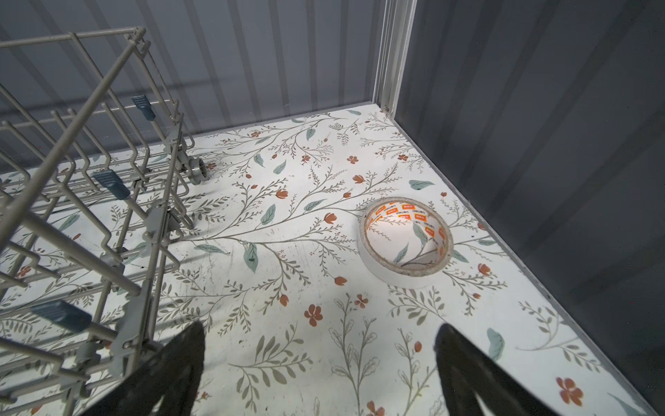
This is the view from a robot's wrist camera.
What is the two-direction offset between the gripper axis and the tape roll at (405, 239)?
9.7 centimeters right; 6.3 centimeters down

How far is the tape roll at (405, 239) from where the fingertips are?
19.1 centimeters

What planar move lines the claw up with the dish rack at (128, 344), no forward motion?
10.2 centimeters left; 3.2 centimeters down

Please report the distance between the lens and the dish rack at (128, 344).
12.5 centimeters

